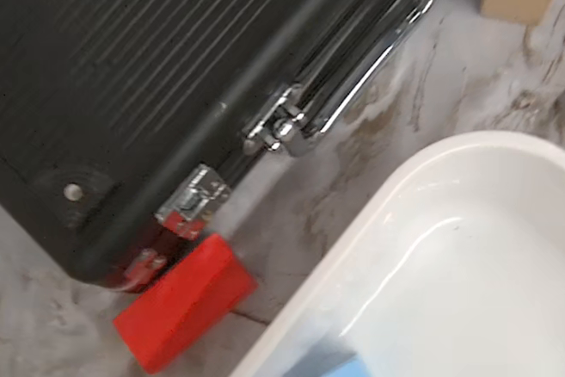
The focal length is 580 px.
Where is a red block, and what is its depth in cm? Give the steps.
Location: (206, 283)
Edges: (131, 349), (237, 258)
Size in the image = √((237 - 131)² + (349 - 258)²) = 140 px
Real size ≈ 5.9 cm
Distance = focal length · real size / size in the image = 580 · 5.9 / 140 = 24.4 cm
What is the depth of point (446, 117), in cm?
27.6
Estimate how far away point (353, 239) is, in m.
0.203
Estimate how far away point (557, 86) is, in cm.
27.5
